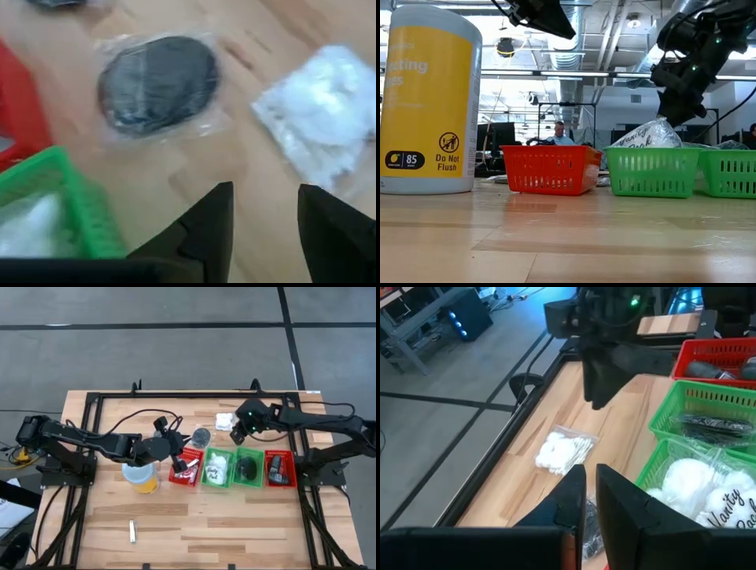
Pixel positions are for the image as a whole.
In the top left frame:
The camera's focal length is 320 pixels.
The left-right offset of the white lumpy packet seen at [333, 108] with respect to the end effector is 2.0 inches to the right.
